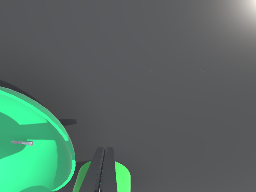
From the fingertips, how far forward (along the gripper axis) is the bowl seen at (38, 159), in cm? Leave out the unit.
4
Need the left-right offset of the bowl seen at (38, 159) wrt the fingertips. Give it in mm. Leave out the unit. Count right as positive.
-89
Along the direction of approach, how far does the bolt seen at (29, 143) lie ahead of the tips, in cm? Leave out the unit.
4
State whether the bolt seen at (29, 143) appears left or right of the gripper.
left
